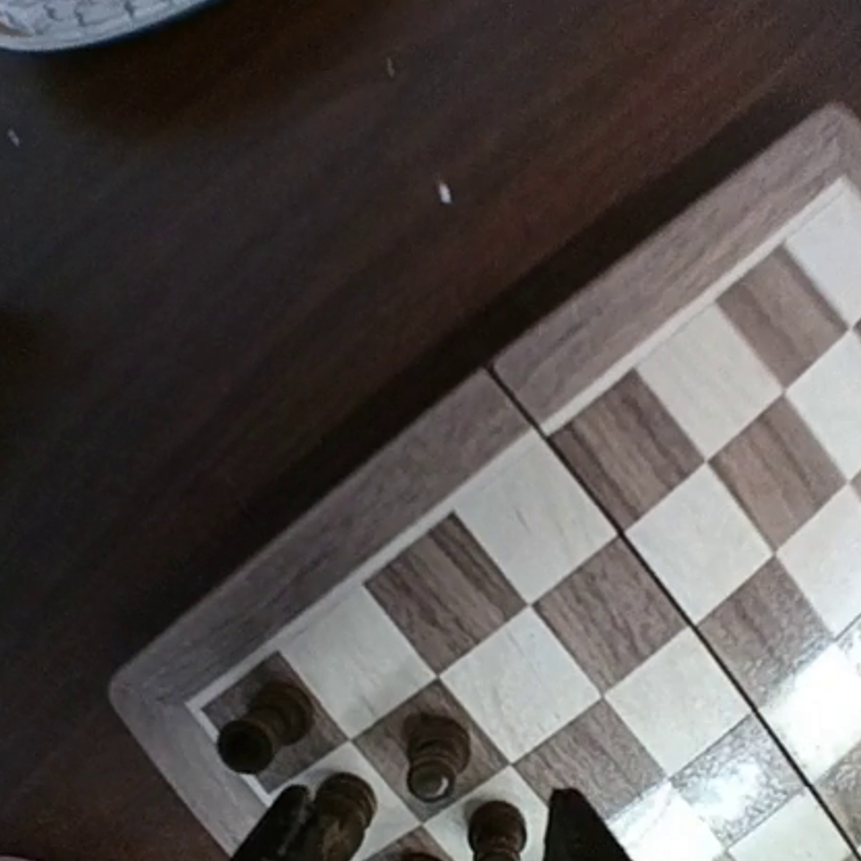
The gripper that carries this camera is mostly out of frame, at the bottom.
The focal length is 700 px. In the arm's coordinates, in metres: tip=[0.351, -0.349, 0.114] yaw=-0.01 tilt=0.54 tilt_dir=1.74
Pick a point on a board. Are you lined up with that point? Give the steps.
Board: pixel (721, 558)
Where the gripper would land: (466, 699)
Offset right in the image ≈ 0.066 m
Offset up in the image ≈ 0.035 m
Image right, in the arm's axes = (cos(yaw), sin(yaw)) = (cos(-0.01), sin(-0.01)) = (1.000, -0.010)
Image up, in the arm's axes = (-sin(yaw), cos(yaw)) = (0.010, 1.000)
Move = offset right · image right + offset up · image up = 0.066 · (1.000, -0.010) + 0.035 · (0.010, 1.000) = (0.066, 0.034) m
Goal = tip + move = (0.351, -0.349) + (0.066, 0.034) = (0.417, -0.315) m
Distance to move = √(0.066² + 0.034²) = 0.074 m
Lined up (within 0.02 m)? 0.074 ≥ 0.02, so no
